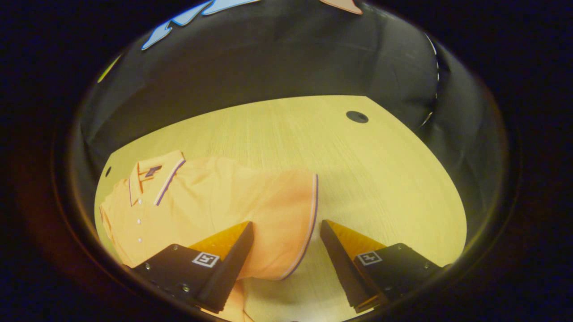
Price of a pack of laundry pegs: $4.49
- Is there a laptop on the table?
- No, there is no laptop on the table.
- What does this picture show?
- A wide-angle view shows a two-jawed gripper over a light orange collared shirt lying on a pale wooden table, with dark material behind it.
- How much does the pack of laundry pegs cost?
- The pack of laundry pegs costs $4.49.
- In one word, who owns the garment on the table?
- Unknown
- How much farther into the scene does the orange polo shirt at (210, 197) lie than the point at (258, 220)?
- 2.3 cm
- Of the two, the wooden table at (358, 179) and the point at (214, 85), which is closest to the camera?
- the wooden table at (358, 179)
